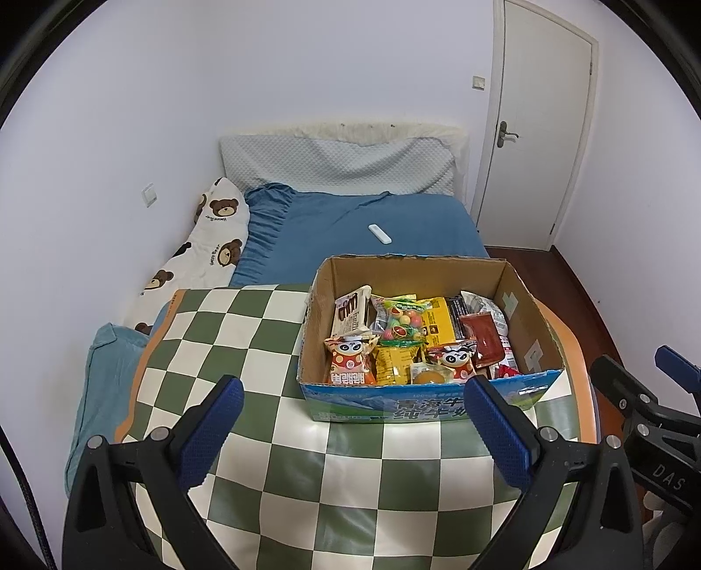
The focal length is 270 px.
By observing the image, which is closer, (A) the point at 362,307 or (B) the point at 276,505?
(B) the point at 276,505

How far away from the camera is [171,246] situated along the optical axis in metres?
1.024

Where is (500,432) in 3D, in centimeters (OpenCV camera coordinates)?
(5.0, 4.5, 7.3)

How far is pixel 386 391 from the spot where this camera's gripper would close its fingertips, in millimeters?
144

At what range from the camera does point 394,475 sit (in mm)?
280

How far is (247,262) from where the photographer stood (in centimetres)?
110.0

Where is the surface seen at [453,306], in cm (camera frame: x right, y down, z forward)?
(16.6, 1.3, 42.1)

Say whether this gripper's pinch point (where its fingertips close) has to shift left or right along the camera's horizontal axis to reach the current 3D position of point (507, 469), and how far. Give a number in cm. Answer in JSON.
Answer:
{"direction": "right", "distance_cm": 5.1}

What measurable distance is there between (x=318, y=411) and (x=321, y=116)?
1.494 m

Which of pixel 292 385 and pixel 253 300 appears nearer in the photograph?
pixel 292 385

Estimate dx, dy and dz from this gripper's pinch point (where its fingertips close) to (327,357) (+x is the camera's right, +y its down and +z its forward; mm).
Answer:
(-35, 52, 261)

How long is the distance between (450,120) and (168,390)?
5.576 ft

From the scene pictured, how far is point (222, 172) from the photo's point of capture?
140.4 cm

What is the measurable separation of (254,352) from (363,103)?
1410 mm

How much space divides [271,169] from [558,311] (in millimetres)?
2027

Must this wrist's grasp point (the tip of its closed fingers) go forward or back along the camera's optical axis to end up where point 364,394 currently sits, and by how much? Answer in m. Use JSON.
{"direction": "forward", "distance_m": 0.133}

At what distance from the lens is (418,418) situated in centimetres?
30.8

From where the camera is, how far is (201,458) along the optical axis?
67 millimetres

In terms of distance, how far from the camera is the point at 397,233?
1216mm

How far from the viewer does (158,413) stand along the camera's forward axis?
0.329 metres

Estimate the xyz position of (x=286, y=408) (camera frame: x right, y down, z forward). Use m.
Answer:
(-0.090, 0.152, 0.342)

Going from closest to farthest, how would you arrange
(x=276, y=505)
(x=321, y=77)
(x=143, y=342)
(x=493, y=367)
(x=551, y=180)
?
(x=276, y=505), (x=493, y=367), (x=143, y=342), (x=321, y=77), (x=551, y=180)

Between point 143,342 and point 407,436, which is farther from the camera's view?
point 143,342

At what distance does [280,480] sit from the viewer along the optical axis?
0.912ft

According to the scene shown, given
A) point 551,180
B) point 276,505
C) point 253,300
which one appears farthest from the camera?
point 551,180

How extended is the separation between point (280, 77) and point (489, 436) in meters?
1.649

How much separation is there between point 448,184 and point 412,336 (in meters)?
1.382
